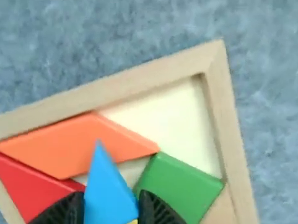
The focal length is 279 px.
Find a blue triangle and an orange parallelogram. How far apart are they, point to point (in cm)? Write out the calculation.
Blue triangle: at (106, 188), depth: about 11.9 cm
Orange parallelogram: at (64, 144), depth: about 12.9 cm
Offset across the image: about 2.7 cm
Depth offset = 12.9 - 11.9 = 1.0 cm
Straight-line distance = sqrt(offset across the image^2 + depth offset^2) = sqrt(2.7^2 + 1.0^2) = 2.9 cm
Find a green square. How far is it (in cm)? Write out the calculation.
Pixel: (181, 184)
Edge pixels: (145, 168), (210, 206)
Apparent size = sqrt((210 - 145)^2 + (206 - 168)^2) = 75 px
Physical size: about 3.8 cm
Distance = focal length * physical size / apparent size = 279 * 3.8 / 75 = 14.1 cm
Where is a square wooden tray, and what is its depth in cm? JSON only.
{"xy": [89, 98], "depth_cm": 12.3}
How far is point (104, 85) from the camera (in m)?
0.120
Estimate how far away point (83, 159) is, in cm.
13.1
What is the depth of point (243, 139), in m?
0.133
